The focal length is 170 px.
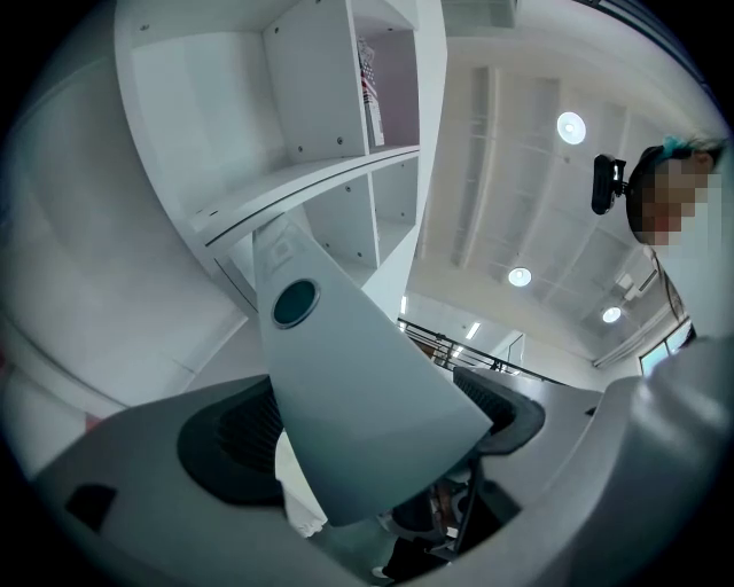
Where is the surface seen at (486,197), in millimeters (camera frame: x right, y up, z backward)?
(3195, 2512, -3800)

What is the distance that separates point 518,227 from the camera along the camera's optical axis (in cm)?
371.0

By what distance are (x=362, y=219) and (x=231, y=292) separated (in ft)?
1.07

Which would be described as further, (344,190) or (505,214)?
(505,214)

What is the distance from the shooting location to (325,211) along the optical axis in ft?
1.49

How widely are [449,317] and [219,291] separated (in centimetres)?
633.7

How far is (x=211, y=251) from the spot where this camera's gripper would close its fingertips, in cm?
20.4

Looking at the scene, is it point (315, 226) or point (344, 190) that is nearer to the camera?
point (344, 190)

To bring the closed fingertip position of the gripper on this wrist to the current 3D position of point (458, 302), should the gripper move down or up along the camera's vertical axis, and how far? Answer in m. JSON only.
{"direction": "down", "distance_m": 0.309}

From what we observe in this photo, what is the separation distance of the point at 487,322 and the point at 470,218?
3.35m

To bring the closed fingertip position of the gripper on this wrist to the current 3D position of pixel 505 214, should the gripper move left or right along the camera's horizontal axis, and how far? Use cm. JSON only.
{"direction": "right", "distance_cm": 371.8}

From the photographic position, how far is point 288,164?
0.38 metres

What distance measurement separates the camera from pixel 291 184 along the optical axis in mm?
200

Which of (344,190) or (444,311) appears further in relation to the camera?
(444,311)

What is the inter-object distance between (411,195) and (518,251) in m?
5.53

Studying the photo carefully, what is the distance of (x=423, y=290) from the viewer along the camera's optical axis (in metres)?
5.77

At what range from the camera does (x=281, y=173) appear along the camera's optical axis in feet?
0.96

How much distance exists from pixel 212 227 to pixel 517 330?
21.065ft

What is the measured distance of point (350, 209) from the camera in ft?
1.33

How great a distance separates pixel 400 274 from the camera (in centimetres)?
157.6

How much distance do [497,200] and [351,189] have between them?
5283mm

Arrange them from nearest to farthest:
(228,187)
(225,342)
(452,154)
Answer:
(228,187)
(225,342)
(452,154)

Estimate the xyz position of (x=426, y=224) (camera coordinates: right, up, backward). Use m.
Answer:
(1.899, 2.188, -5.307)

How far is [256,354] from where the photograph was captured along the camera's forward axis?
0.37m

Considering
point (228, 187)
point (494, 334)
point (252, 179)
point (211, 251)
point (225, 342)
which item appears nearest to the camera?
point (211, 251)

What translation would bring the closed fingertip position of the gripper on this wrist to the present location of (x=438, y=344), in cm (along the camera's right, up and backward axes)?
(186.9, -137.2, -420.0)

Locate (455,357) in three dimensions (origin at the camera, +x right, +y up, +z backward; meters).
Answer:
(2.354, -1.777, -4.193)
